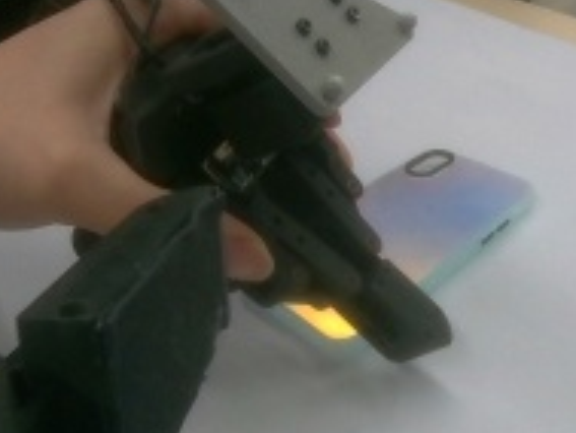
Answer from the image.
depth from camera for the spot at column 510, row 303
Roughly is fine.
About 28 cm.
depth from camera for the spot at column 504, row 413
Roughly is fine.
About 24 cm.
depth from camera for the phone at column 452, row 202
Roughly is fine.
About 35 cm.
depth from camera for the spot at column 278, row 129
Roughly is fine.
About 19 cm.
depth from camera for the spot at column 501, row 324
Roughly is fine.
About 27 cm.
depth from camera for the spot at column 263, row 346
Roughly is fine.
About 28 cm.
